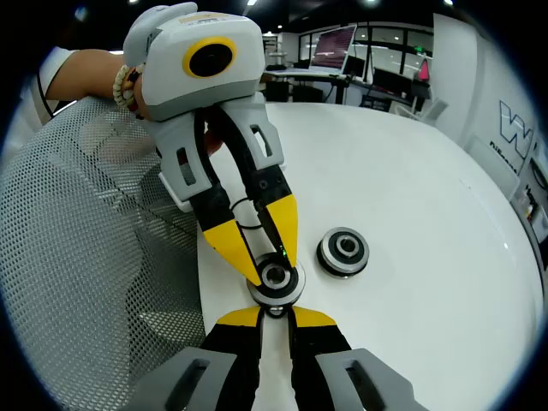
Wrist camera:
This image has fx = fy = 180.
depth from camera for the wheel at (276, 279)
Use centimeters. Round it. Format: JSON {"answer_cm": 12}
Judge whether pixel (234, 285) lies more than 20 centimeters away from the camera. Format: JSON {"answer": false}
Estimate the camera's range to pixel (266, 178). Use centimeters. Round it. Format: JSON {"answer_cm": 11}
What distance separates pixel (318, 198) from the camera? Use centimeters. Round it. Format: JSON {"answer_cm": 19}
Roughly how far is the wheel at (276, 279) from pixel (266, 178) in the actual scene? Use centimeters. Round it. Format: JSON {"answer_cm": 7}
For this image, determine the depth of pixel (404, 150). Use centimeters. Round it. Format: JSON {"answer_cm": 29}
